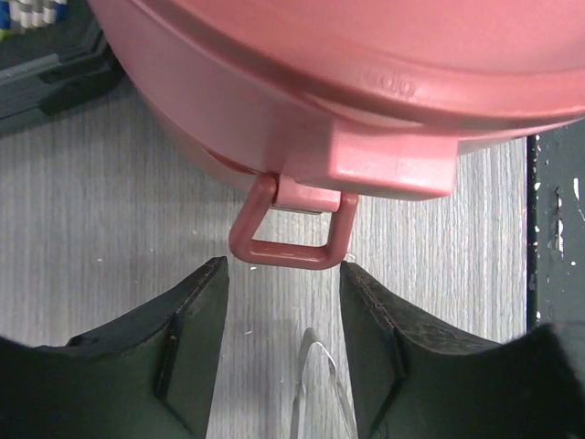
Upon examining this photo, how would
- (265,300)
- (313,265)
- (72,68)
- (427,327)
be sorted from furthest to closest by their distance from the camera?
(265,300) → (72,68) → (313,265) → (427,327)

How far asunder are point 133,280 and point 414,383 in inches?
6.79

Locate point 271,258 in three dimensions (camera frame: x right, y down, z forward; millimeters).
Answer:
(-7, 13, 131)

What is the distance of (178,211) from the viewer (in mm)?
208

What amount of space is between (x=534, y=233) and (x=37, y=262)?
11.30 inches

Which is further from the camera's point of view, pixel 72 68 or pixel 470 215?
pixel 470 215

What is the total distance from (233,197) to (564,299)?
219 mm

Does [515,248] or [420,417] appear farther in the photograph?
[515,248]

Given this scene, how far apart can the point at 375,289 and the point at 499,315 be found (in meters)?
0.17

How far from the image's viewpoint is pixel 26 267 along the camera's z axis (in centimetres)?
19.3

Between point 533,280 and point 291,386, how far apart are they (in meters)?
0.17

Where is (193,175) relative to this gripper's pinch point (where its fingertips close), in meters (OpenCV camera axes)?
(-0.049, -0.042, 0.061)

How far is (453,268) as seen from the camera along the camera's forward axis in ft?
0.78

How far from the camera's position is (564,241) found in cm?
25.3

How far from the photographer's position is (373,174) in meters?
0.06

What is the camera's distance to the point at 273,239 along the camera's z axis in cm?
21.7

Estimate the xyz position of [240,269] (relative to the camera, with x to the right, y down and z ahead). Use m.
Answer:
(-0.028, 0.027, 0.213)

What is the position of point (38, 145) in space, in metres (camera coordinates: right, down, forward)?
(-0.127, -0.037, 0.196)

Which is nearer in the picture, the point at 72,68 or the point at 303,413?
the point at 72,68

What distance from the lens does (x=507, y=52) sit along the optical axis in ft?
0.20

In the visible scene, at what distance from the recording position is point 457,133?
0.06m

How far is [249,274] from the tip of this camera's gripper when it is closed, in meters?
0.07

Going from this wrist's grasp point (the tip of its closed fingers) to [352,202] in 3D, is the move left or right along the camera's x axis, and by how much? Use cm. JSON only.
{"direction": "right", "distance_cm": 2.1}

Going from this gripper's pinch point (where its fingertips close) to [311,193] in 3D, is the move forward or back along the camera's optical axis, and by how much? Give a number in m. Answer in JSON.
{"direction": "back", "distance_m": 0.040}

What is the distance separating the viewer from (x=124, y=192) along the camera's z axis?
0.666 feet

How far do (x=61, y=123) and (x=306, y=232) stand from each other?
0.14 m

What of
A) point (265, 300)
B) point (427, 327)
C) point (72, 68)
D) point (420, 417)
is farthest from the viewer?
point (265, 300)
